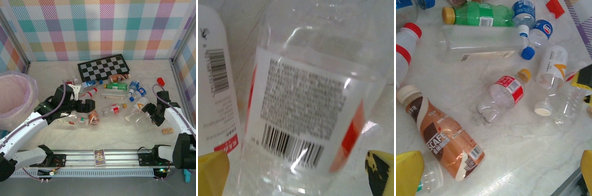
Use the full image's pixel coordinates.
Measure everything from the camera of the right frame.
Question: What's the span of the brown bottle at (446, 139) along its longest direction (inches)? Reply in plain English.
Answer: Judging from the image, the brown bottle at (446, 139) is about 6.4 in long.

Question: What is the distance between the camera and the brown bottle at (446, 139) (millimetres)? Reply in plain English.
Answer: From the viewpoint of this photo, the brown bottle at (446, 139) is 224 mm away.

